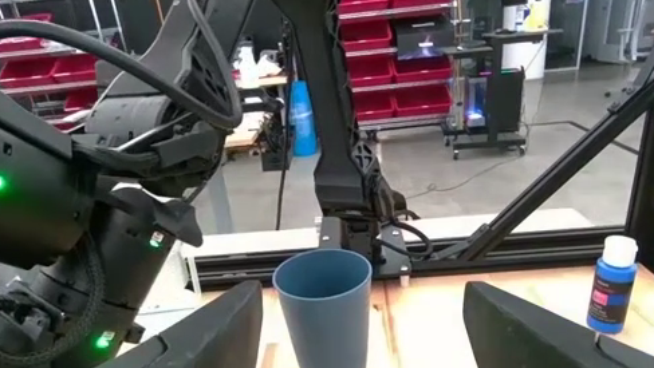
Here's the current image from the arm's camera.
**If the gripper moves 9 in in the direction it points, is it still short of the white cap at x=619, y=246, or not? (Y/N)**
Y

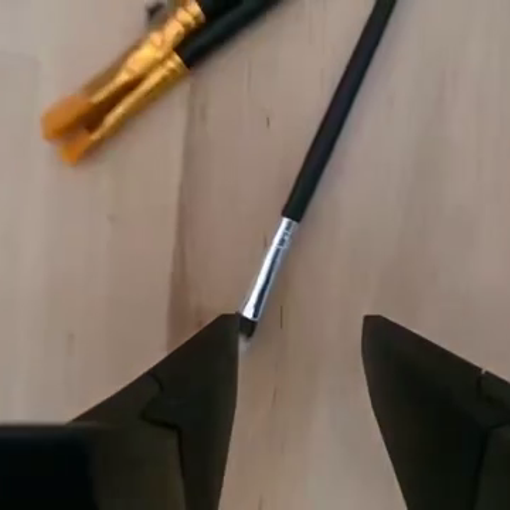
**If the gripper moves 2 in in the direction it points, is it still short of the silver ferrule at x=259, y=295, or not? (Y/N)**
N

